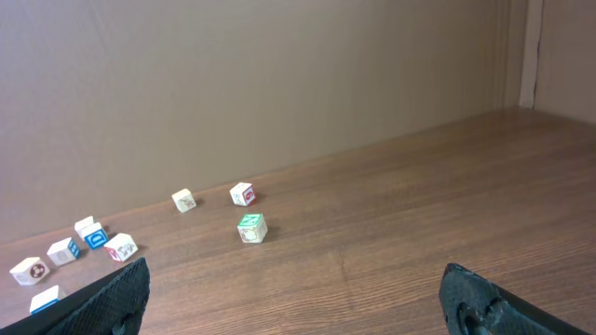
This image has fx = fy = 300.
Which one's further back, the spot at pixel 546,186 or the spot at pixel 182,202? The spot at pixel 182,202 is farther.
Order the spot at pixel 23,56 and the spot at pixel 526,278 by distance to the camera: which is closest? The spot at pixel 526,278.
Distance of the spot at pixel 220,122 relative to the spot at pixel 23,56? They're about 0.338 m apart.
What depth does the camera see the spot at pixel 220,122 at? Looks like 0.587 m.
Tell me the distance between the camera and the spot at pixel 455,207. 0.393 m or so.
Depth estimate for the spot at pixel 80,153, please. Roughly 0.579 m from the viewpoint.
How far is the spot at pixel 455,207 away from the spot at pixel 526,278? Looks like 0.124 m.
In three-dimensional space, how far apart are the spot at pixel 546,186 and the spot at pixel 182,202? It's about 0.564 m.
